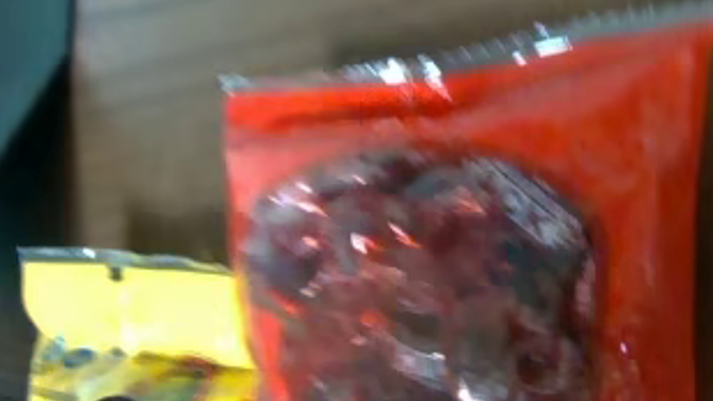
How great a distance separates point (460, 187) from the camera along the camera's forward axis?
0.11 m

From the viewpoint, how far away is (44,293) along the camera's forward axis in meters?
0.24

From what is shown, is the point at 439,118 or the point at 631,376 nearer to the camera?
the point at 631,376

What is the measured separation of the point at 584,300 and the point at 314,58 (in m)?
0.11

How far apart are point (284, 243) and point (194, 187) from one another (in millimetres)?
94

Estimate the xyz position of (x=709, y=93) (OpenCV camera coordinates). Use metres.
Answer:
(0.055, -0.017, 0.109)

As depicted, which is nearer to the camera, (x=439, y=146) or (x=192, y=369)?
(x=439, y=146)

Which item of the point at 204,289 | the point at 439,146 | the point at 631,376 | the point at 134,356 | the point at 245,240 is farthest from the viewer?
the point at 134,356

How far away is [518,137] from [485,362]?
3.3 cm

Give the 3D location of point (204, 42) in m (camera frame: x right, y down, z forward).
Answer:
(-0.043, -0.047, 0.232)

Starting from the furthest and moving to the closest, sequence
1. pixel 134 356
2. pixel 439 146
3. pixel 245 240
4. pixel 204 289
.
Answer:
1. pixel 134 356
2. pixel 204 289
3. pixel 245 240
4. pixel 439 146

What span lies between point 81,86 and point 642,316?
251mm

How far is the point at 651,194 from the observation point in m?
0.10

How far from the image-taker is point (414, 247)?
118mm

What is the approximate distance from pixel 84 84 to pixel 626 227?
0.805ft

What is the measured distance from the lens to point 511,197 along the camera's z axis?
4.21 inches

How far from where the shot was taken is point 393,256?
0.12m

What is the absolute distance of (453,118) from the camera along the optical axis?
0.12 meters

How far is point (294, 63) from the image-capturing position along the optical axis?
19.6cm

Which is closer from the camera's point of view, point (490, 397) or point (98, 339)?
point (490, 397)

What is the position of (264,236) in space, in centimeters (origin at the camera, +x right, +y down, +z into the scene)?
(-1.6, 0.7, 14.8)

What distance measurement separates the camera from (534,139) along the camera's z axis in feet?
0.35

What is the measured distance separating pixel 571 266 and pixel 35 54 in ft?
0.93
